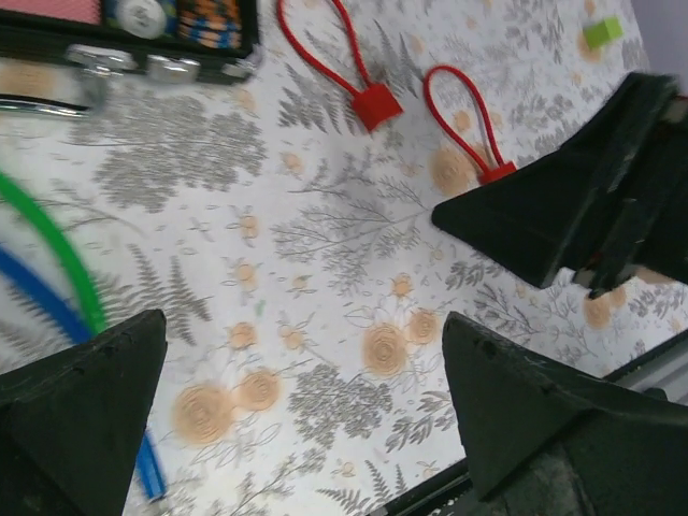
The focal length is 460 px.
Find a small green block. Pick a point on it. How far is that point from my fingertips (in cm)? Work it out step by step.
Where the fingertips would meet: pixel (299, 321), depth ≈ 14.9 cm
Small green block: pixel (606, 31), depth ≈ 51.7 cm
Forward = object depth - fingertip depth = 51.7 - 14.9 = 36.8 cm
Right of the fingertips ≈ 34.2 cm
Down from the fingertips ≈ -28.0 cm
Distance = sqrt(forward^2 + right^2 + down^2) = sqrt(36.8^2 + 34.2^2 + (-28.0)^2) = 57.5 cm
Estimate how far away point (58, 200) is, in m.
0.285
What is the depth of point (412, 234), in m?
0.390
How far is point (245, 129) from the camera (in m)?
0.342
